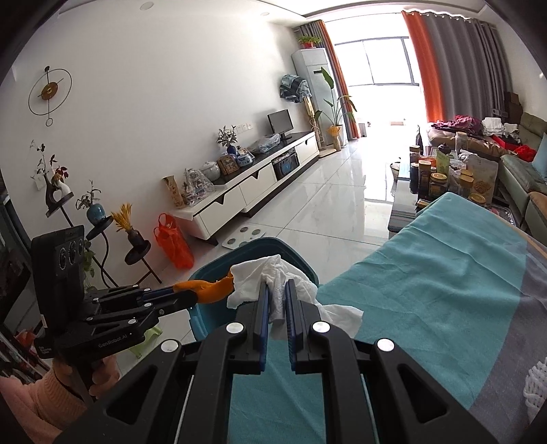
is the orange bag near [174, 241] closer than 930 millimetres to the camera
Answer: nope
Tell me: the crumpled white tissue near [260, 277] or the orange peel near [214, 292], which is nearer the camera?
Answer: The crumpled white tissue, by the look of it.
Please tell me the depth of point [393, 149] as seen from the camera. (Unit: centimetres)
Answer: Approximately 240.1 centimetres.
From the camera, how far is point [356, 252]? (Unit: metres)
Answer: It's about 1.218 metres away.
